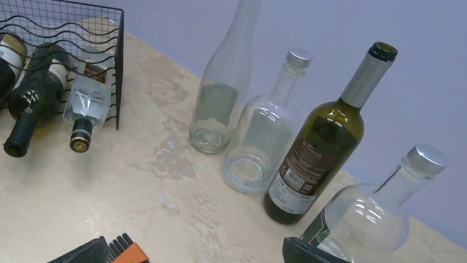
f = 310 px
Prompt: If a tag for the gripper must sit beside it facing away from the black cap at 381,50, should it go on the gripper's right or left side?
Response: Left

Prompt: During a right-to-left gripper sweep in the camera's view, is the black cap at 381,50 reached after or before the gripper's present spot?
Response: Before

